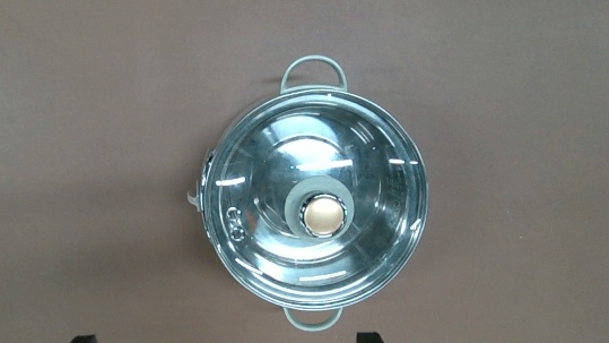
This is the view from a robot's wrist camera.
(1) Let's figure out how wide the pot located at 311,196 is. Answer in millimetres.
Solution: The pot located at 311,196: about 242 millimetres.
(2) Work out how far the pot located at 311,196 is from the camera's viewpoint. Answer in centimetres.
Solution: Approximately 41.6 centimetres.
